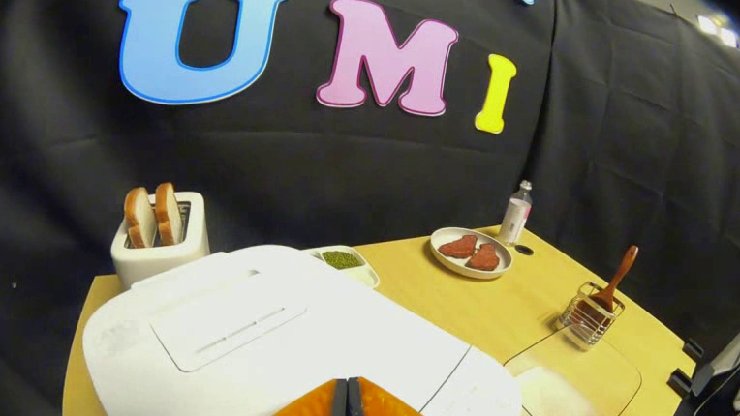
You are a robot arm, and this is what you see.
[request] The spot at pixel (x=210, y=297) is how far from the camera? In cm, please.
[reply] 20.3 centimeters from the camera.
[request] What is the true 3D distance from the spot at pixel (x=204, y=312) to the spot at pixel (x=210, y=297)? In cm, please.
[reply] Approximately 1.9 centimeters.
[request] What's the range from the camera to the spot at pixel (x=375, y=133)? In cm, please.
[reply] It's about 69.2 centimeters away.
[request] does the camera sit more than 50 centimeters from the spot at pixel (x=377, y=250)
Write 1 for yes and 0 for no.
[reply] 1
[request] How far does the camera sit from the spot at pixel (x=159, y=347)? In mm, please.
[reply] 143 millimeters from the camera.
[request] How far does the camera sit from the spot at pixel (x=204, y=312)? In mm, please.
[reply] The spot at pixel (x=204, y=312) sits about 186 millimeters away.
